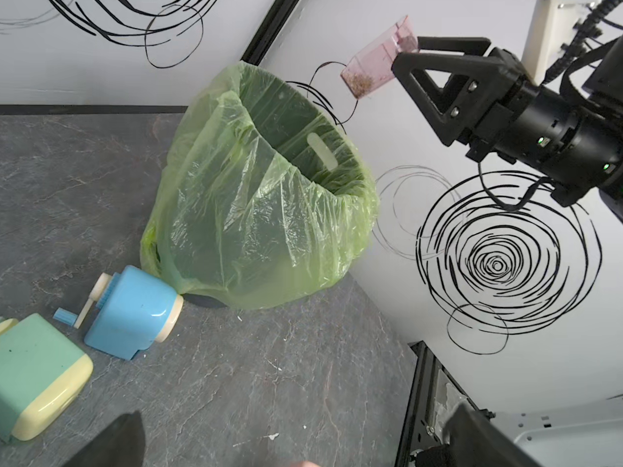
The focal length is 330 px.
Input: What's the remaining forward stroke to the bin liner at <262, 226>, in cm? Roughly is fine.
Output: 20 cm in the pointing direction.
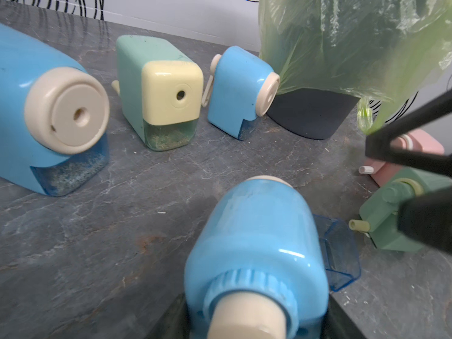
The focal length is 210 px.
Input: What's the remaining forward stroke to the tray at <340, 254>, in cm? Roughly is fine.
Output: 9 cm in the pointing direction.
